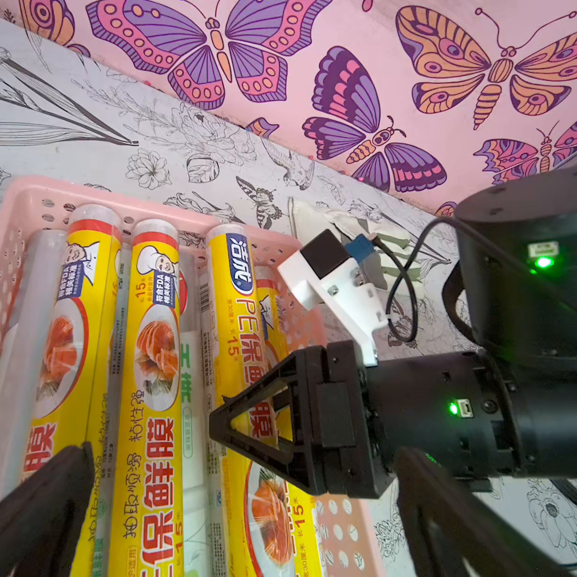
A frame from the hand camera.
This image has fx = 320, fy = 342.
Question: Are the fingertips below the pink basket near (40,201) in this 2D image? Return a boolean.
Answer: true

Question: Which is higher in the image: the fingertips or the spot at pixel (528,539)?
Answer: the fingertips

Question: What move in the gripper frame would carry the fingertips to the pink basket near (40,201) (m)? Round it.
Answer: left by 0.15m, up by 0.03m, forward by 0.18m

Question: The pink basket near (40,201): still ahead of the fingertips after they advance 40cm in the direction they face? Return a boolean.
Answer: false

